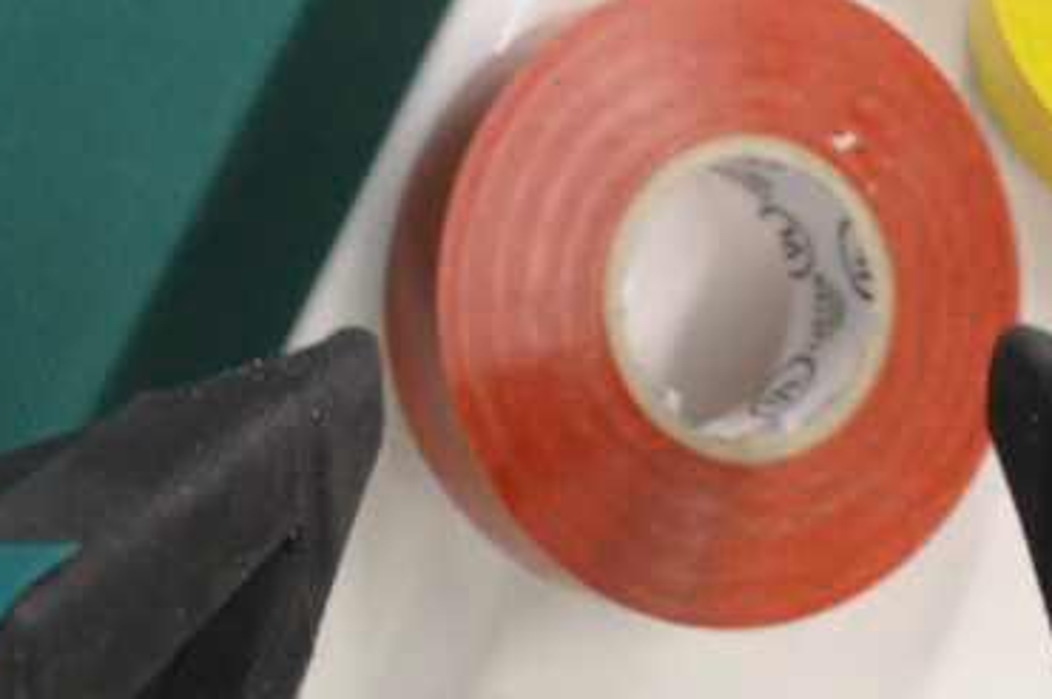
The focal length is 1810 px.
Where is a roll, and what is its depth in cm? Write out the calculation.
Pixel: (743, 83)
Edge pixels: (478, 524), (953, 97)
Size in pixels = sqrt((953 - 478)**2 + (524 - 97)**2) = 639 px
Real size ~ 7.4 cm
Depth = focal length * real size / size in pixels = 1810 * 7.4 / 639 = 21.0 cm
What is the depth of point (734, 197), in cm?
22.0
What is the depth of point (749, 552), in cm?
19.8
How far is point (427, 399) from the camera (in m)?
0.19
